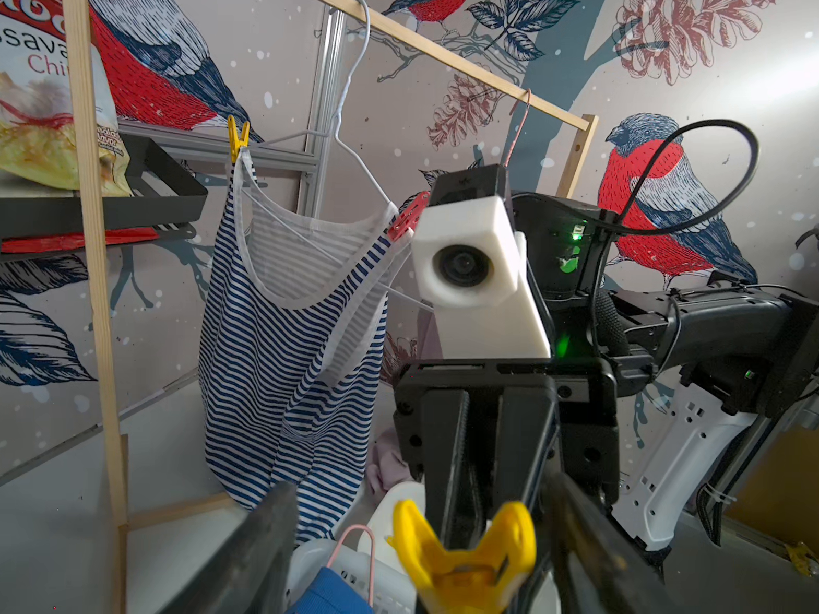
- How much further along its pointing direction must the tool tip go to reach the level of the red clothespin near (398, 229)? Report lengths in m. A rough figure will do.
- 0.27 m
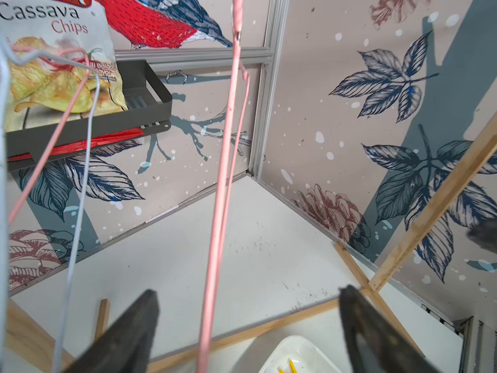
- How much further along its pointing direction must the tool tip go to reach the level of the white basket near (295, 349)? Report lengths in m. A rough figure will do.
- 0.16 m
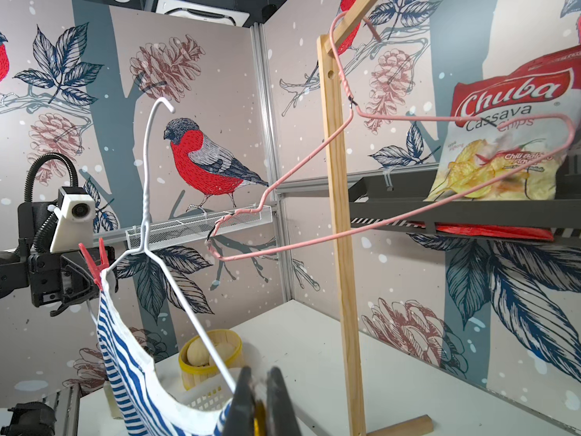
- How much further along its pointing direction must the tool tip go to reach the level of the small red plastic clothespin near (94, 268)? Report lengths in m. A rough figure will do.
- 0.19 m
